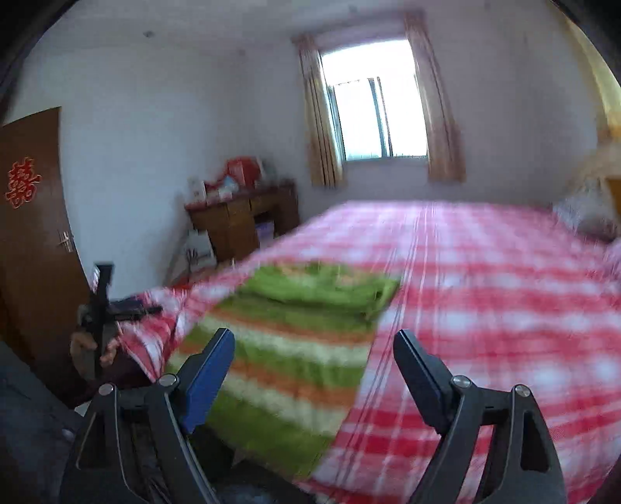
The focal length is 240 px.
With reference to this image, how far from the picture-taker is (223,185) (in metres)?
2.241

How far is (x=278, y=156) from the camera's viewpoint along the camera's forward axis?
2.705m

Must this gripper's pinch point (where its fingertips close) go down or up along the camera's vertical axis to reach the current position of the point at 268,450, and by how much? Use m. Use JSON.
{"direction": "down", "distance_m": 0.215}

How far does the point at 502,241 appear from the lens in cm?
69.1

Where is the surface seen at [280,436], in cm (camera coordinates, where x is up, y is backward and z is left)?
(-23.7, -26.9, 4.6)

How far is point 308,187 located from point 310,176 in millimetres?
126

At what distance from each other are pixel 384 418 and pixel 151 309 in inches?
16.27

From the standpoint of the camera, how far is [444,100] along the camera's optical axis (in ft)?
5.173

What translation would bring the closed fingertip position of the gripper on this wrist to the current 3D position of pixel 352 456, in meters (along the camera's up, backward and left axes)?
(-0.200, -0.096, -0.048)

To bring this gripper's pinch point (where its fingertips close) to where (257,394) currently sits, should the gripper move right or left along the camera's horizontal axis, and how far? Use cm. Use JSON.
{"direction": "left", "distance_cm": 9.1}

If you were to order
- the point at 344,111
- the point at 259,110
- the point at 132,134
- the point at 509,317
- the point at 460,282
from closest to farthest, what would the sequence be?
1. the point at 509,317
2. the point at 460,282
3. the point at 132,134
4. the point at 344,111
5. the point at 259,110

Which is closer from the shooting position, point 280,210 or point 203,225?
point 203,225

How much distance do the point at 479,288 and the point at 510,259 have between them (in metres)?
0.243

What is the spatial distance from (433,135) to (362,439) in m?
2.392

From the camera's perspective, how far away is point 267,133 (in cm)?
264.4

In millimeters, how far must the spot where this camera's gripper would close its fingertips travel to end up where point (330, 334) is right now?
326

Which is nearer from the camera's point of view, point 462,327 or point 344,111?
point 462,327

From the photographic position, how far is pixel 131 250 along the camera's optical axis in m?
1.612

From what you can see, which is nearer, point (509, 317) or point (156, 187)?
point (509, 317)

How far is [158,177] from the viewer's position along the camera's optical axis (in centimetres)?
175.9

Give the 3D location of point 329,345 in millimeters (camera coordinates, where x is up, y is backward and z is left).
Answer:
(-143, -414, -30)

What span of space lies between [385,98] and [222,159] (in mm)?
1936

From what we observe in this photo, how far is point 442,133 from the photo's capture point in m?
1.717

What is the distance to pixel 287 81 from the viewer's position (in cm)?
223.1

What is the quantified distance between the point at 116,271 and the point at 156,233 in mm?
525

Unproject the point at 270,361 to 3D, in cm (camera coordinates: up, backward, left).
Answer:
(-17.1, -40.1, 7.6)

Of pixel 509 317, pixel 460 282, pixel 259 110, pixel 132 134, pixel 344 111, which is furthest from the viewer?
pixel 259 110
